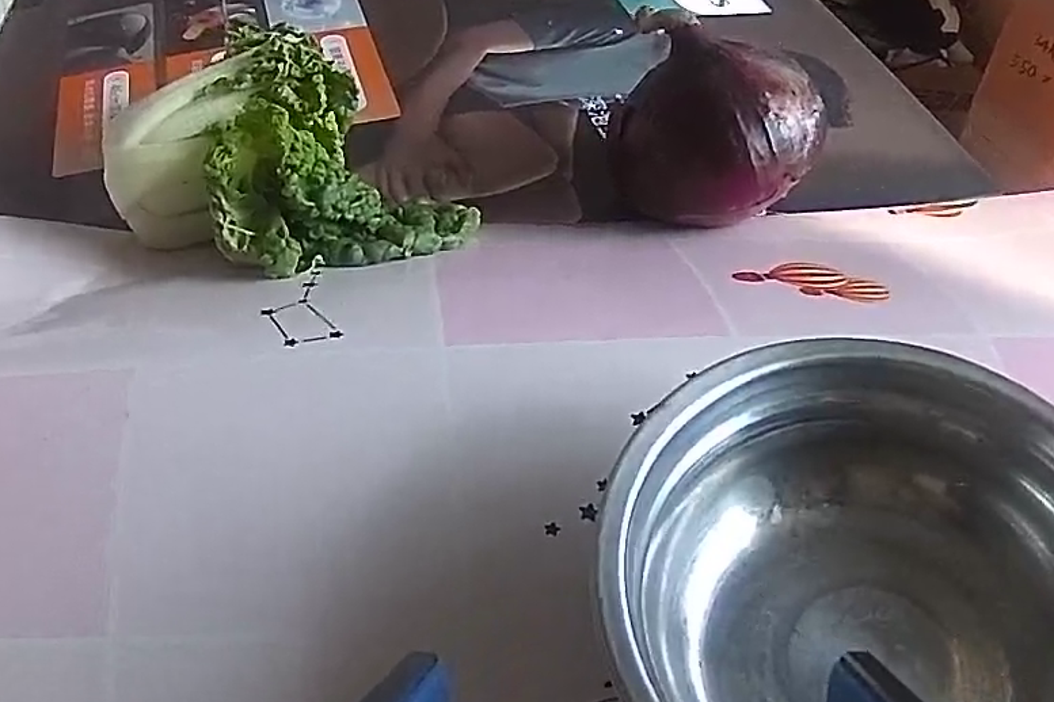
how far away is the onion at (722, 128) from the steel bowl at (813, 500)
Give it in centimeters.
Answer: 19.1 cm
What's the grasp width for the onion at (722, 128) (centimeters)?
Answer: 8.5 cm
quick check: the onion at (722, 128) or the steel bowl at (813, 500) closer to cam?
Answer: the steel bowl
